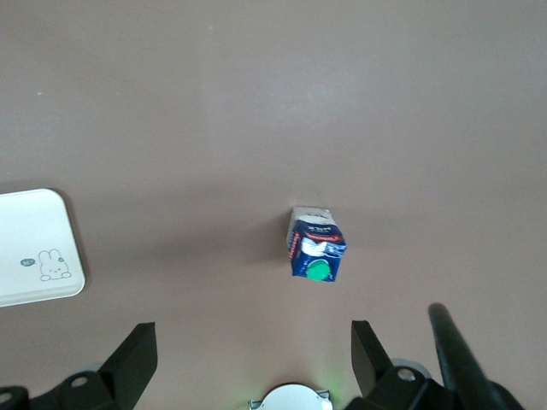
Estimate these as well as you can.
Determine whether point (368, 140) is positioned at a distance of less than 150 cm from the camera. Yes.
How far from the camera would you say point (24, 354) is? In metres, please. The camera is 0.685 m from point (24, 354).
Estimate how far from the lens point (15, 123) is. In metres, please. 0.589 m, roughly.
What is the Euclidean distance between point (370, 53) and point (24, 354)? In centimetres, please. They're about 91.8 cm apart.
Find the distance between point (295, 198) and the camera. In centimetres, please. The depth is 65.2 cm.
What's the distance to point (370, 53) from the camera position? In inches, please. Around 23.7 in.
